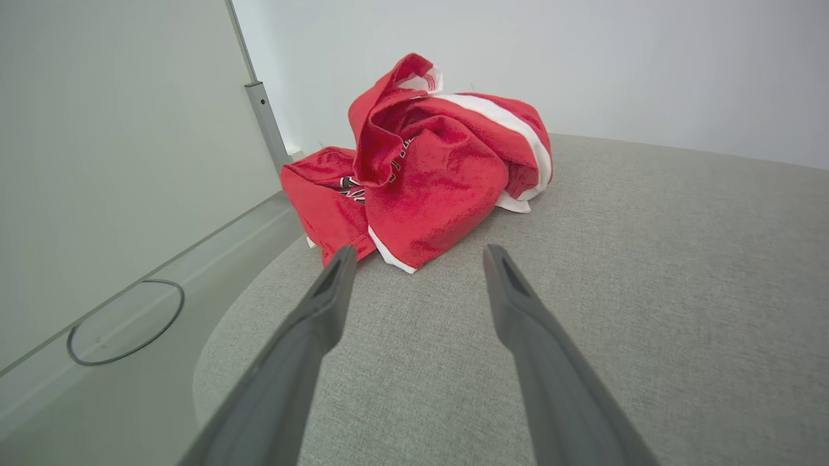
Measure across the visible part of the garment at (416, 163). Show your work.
True size ~ 13.6 cm
Edges: (375, 84), (457, 241)
Size in pixels = sqrt((457 - 375)**2 + (241 - 84)**2) = 177 px
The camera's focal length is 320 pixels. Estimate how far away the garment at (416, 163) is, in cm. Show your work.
Distance from the camera = focal length * true size / size in pixels = 320 * 13.6 / 177 = 24.6 cm
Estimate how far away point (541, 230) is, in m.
0.271
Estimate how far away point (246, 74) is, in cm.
75.0
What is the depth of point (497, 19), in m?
0.565
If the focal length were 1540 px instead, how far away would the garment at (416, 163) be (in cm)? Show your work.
Distance from the camera = focal length * true size / size in pixels = 1540 * 13.6 / 177 = 118.3 cm
